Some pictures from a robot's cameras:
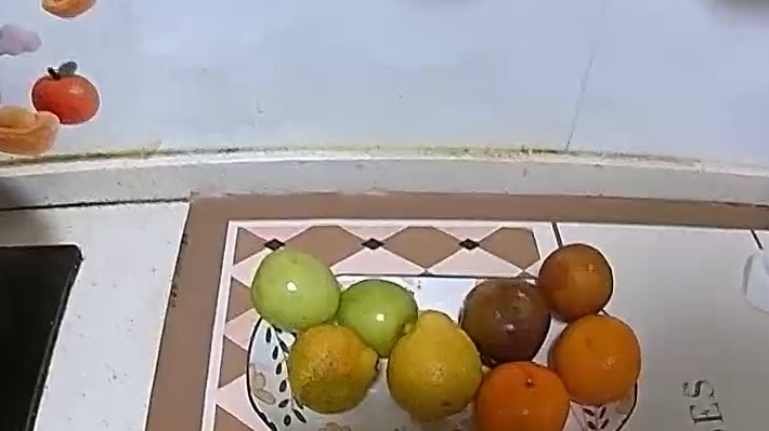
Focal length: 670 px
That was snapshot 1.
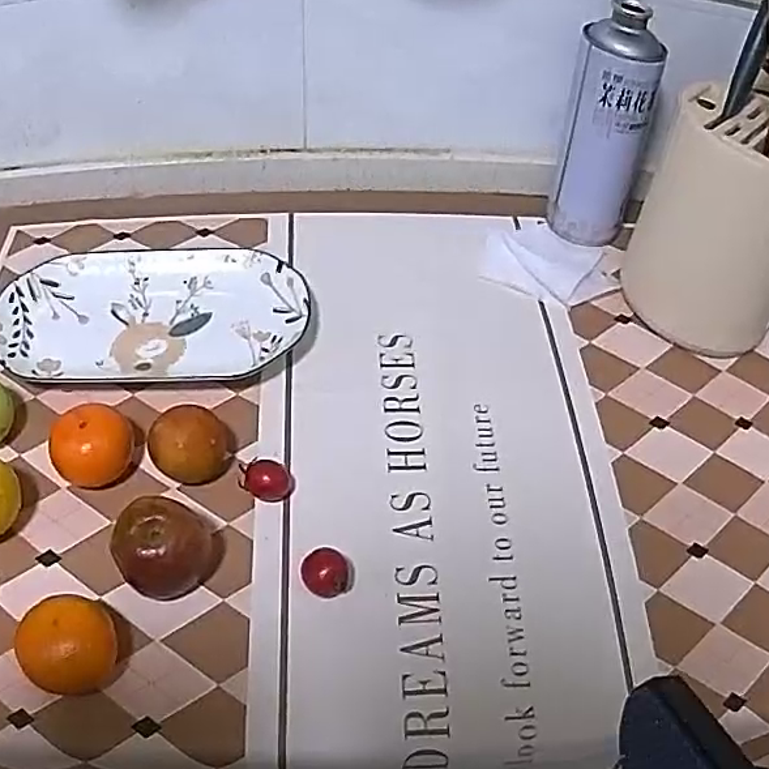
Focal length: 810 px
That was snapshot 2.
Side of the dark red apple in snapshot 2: left.
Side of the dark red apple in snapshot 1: right.
